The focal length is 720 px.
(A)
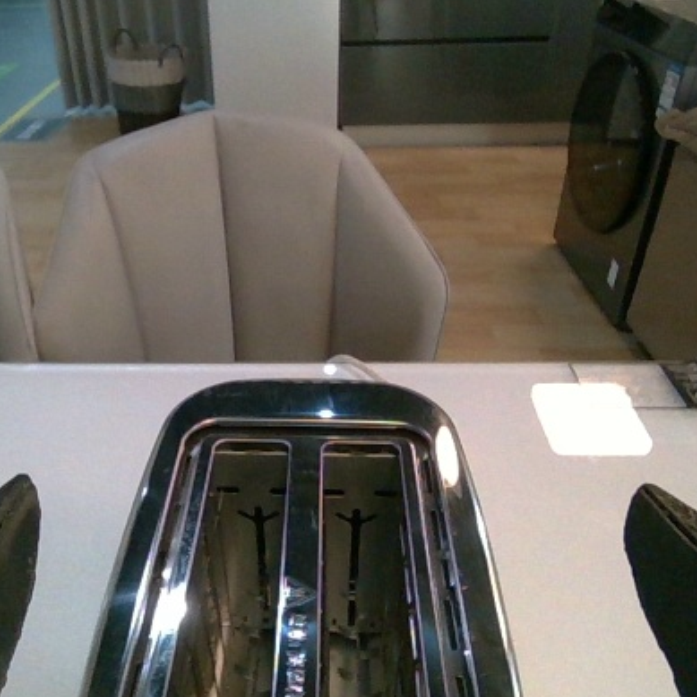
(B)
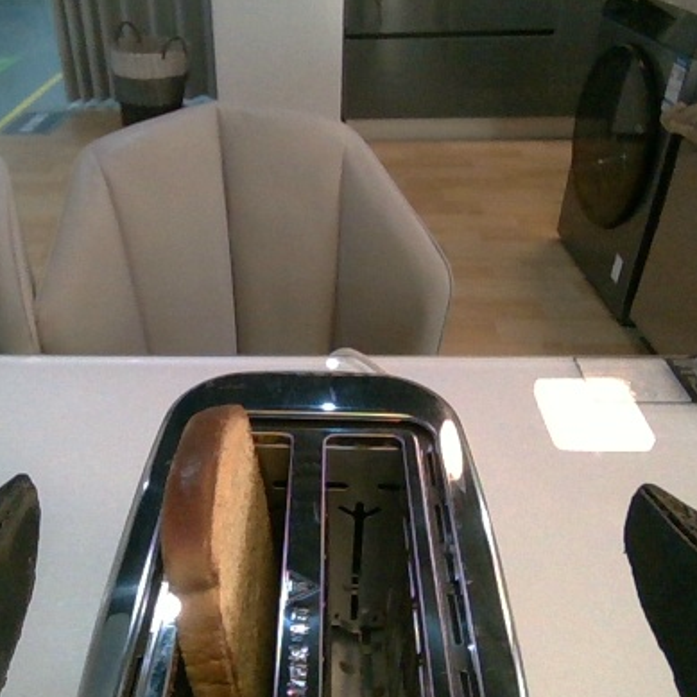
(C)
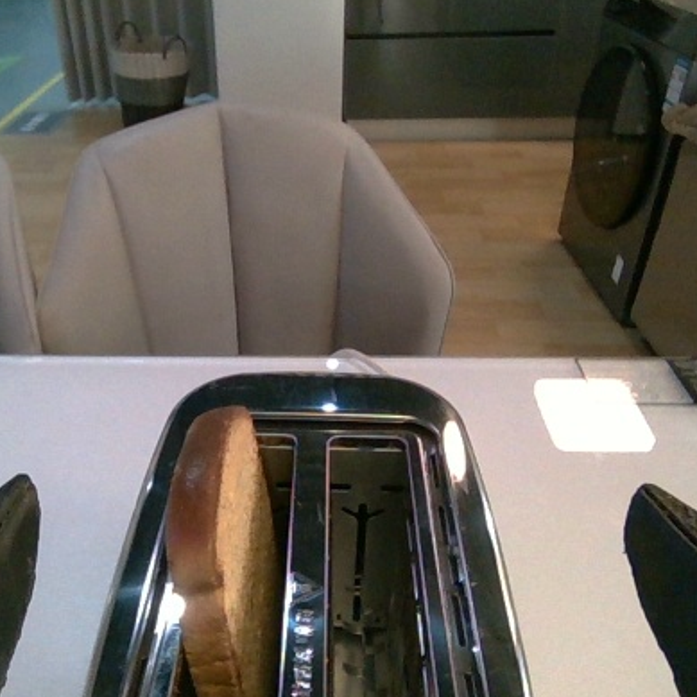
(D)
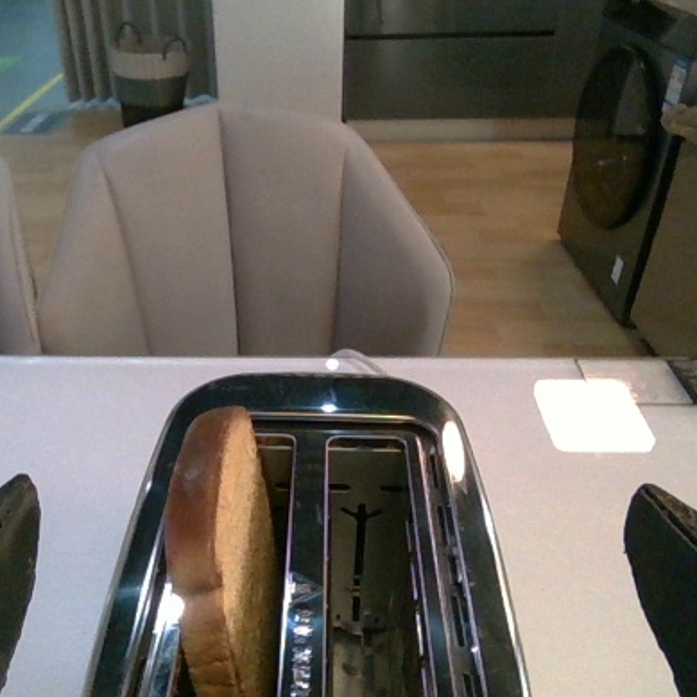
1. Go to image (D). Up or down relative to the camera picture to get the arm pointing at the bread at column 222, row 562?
Down
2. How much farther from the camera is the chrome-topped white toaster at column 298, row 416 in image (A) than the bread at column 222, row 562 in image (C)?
10.7 centimeters
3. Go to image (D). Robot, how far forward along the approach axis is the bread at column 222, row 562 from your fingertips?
9.9 centimeters
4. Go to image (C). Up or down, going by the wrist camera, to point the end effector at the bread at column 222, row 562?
Down
